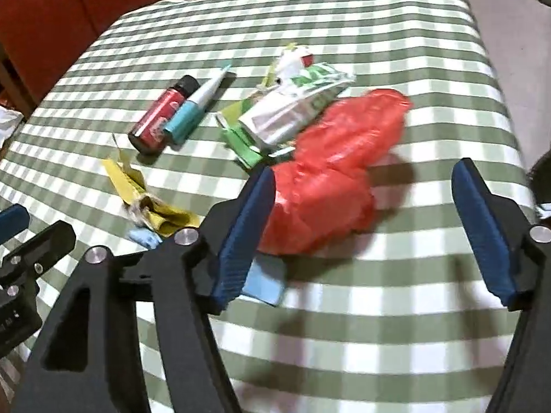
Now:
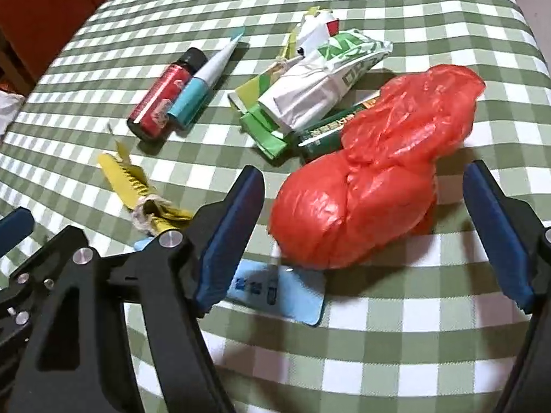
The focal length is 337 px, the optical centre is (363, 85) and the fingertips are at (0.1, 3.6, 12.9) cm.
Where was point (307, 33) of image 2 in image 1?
[285, 65]
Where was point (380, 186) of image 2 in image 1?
[319, 186]
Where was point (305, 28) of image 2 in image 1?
[283, 61]
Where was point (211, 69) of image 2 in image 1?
[203, 94]
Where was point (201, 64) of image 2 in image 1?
[194, 90]
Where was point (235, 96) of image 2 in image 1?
[221, 116]
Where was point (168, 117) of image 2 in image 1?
[164, 132]
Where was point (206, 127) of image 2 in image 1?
[196, 142]
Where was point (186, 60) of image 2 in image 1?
[181, 86]
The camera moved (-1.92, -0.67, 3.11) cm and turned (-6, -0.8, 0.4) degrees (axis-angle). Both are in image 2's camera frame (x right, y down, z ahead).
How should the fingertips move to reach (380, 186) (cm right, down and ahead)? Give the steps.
Same point in image 1: (319, 186)
Lens distortion: small
Corrected for the turn = (319, 186) rotated by (6, 0.8, -0.4) degrees = (325, 149)
Shift in x = 325 - 380 = -55 px
Pixels from centre = 325 - 363 = -38 px
Depth = (focal length * move right - pixels from centre * move ahead) / shift = (337 * (-1.92) - (-38) * 3.11) / (-55) = (-647.04 - (-118.18)) / (-55) = -528.86 / (-55) = 9.6 cm
Right of the camera = (x - centre x) * depth / focal length = (380 - 363) * 9.6 / 337 = 0.5 cm
Down from the camera = (y - centre y) * depth / focal length = (186 - 85) * 9.6 / 337 = 2.9 cm
From the fingertips = (right, down, depth) - fingertips = (0.5, 2.9, 9.6) - (0.1, 3.6, 12.9) = (0.4, -0.7, -3.3) cm
Is that point where the fingertips would close? maybe
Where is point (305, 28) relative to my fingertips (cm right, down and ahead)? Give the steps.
Same point in image 1: (283, 61)
Lens distortion: too large to triangulate
Depth by eye ≈ 20.8 cm
Right of the camera = (x - centre x) * depth / focal length = (305 - 363) * 20.8 / 337 = -3.6 cm
Down from the camera = (y - centre y) * depth / focal length = (28 - 85) * 20.8 / 337 = -3.5 cm
From the fingertips = (right, down, depth) - fingertips = (-3.6, -3.5, 20.8) - (0.1, 3.6, 12.9) = (-3.7, -7.1, 7.9) cm
Is that point where the fingertips would close? no
